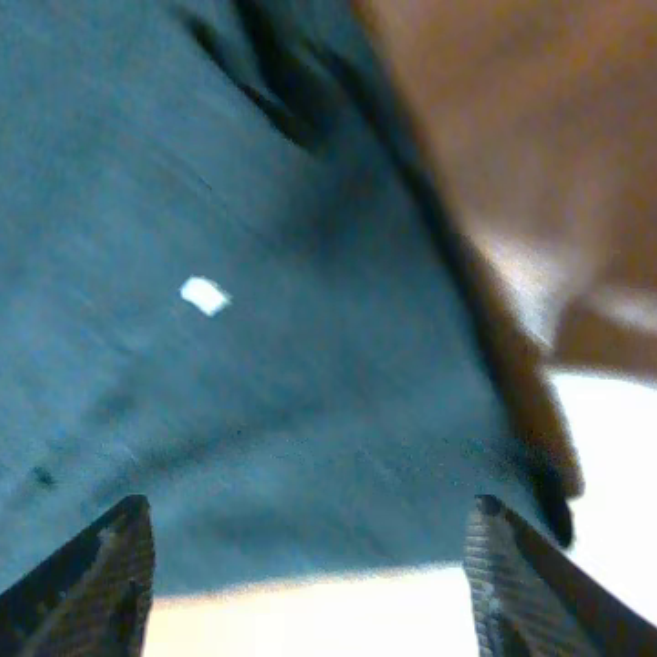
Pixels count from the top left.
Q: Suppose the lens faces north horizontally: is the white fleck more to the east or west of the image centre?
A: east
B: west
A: B
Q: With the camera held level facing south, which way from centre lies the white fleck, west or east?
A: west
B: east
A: B
